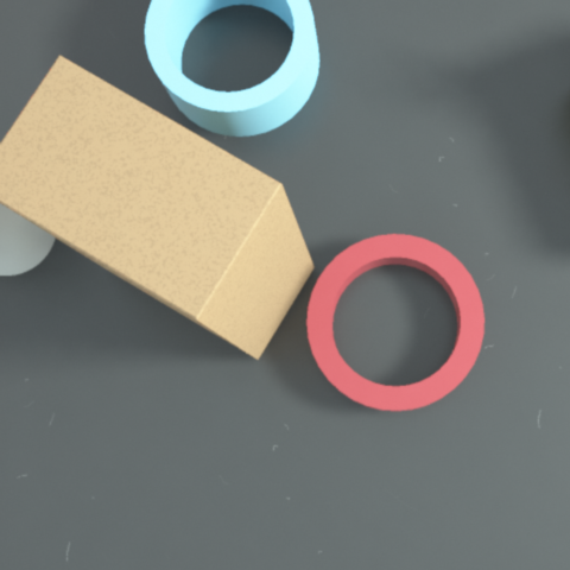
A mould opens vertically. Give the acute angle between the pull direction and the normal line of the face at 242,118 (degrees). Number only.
90
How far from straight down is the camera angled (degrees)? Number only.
10
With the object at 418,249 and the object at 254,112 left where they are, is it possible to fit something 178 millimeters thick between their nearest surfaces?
Nope.
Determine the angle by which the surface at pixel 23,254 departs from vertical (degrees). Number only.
1
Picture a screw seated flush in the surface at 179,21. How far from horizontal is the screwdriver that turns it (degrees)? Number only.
0
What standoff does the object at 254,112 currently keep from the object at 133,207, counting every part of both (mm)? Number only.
40
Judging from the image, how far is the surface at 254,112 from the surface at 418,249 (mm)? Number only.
125
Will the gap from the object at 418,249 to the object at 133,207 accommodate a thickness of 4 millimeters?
Yep.
